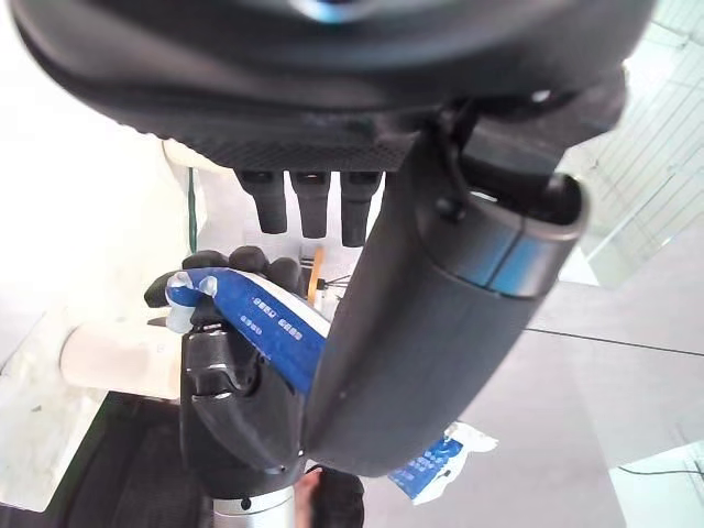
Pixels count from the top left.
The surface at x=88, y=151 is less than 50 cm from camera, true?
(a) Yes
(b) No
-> (a) Yes
